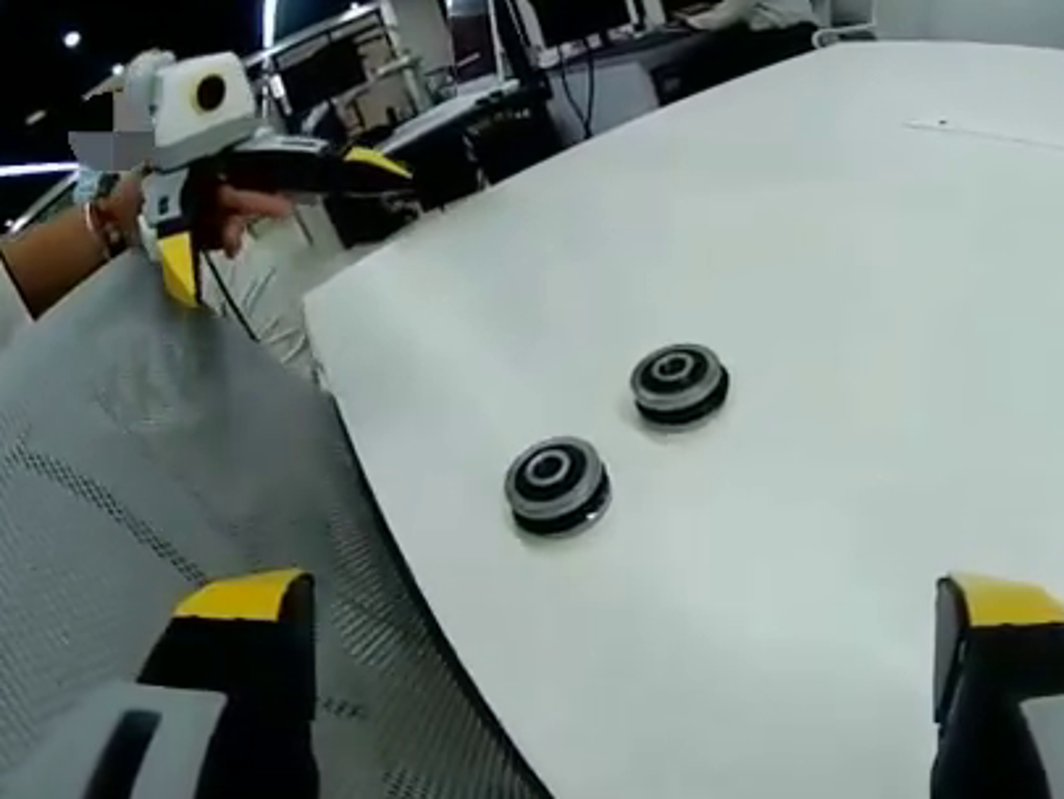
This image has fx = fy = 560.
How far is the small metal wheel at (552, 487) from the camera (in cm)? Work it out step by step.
Actual size ≈ 4.1 cm
Opposite edges: (511, 502), (606, 470)
Apparent size = √((606 − 511)² + (502 − 470)²) = 100 px
Depth = focal length × actual size / apparent size = 560 × 4.1 / 100 = 23.0 cm
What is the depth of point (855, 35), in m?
1.880
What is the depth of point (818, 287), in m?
0.304
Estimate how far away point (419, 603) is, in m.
0.215
